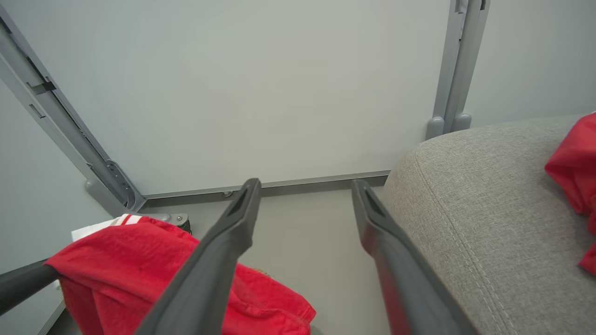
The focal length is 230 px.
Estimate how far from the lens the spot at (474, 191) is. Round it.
It's roughly 9in from the lens.
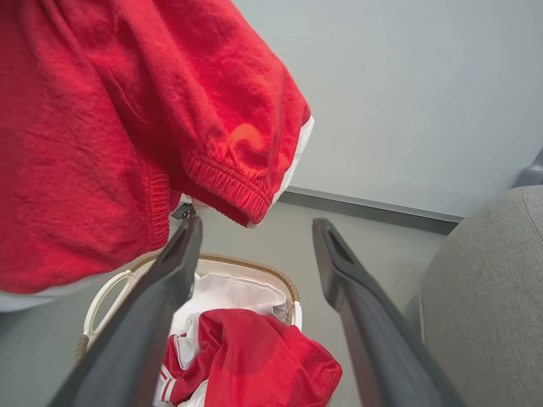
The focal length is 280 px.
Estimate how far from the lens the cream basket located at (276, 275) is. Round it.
It's roughly 18in from the lens.
